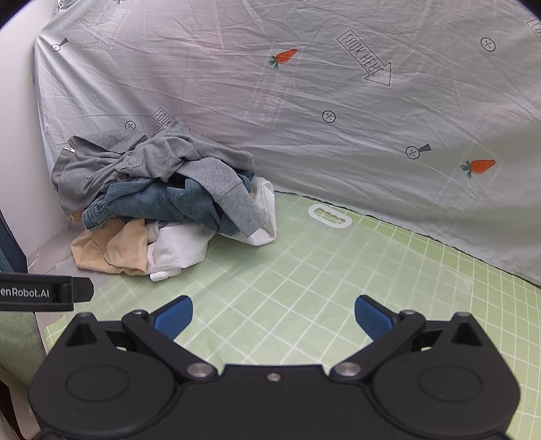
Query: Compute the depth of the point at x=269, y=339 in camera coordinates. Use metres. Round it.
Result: 0.32 metres
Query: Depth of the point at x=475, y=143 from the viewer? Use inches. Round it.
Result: 13 inches
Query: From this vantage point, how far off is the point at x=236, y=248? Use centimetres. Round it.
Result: 46 centimetres
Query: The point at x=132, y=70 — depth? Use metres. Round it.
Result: 0.46 metres
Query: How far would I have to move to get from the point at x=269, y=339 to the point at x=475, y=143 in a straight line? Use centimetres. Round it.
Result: 49 centimetres
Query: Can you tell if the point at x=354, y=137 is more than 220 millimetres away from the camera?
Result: yes
